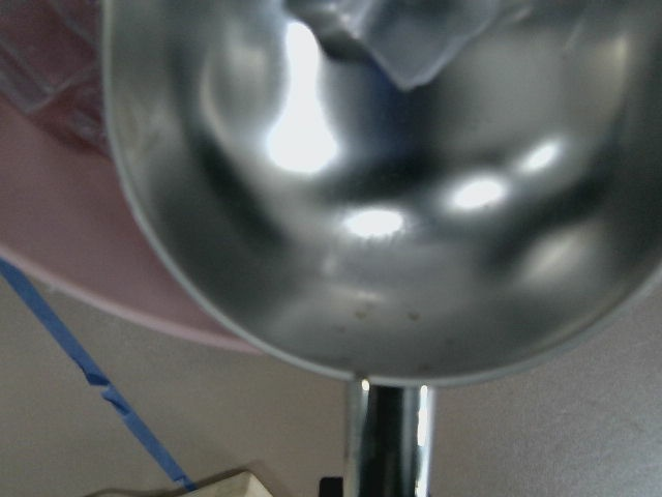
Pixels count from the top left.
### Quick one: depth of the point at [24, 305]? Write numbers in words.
twenty-two centimetres

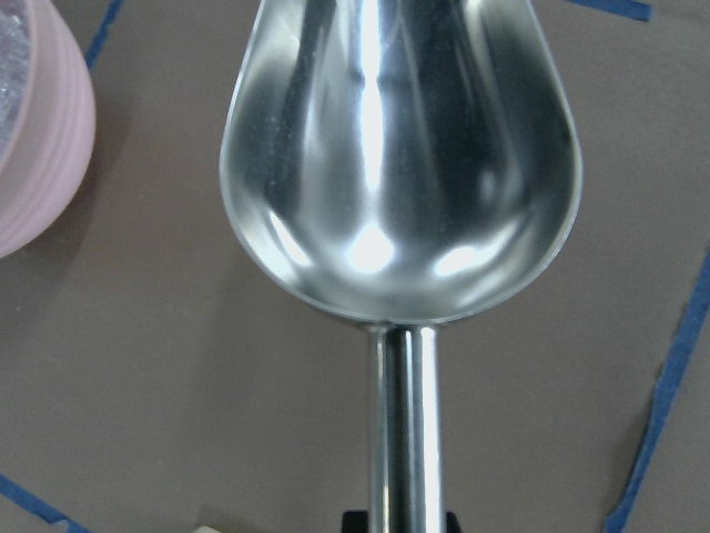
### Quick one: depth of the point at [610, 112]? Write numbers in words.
twenty-eight centimetres

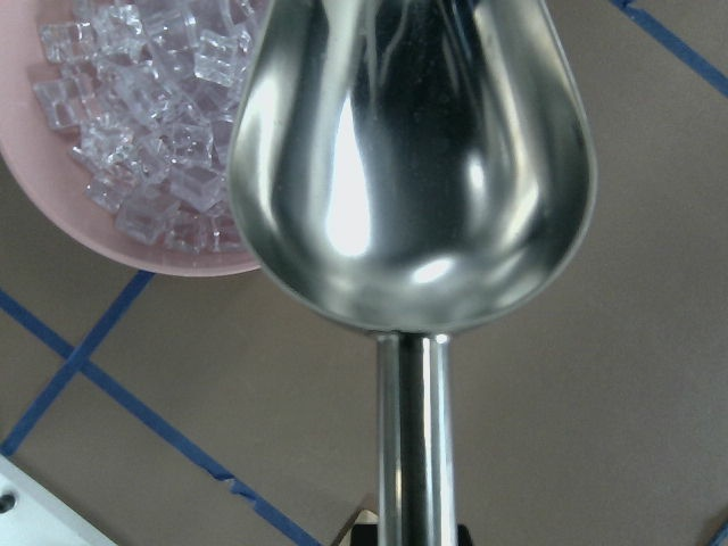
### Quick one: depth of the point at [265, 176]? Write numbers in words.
twelve centimetres

